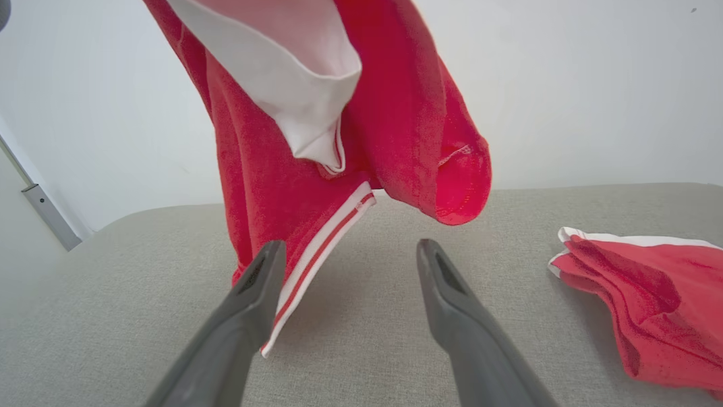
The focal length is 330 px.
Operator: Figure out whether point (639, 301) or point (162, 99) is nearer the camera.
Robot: point (639, 301)
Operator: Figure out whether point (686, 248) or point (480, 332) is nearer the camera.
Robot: point (480, 332)
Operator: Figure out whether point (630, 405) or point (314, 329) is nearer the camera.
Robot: point (630, 405)
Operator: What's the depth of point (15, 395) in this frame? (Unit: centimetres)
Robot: 29.5
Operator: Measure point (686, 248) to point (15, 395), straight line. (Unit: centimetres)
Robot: 63.9
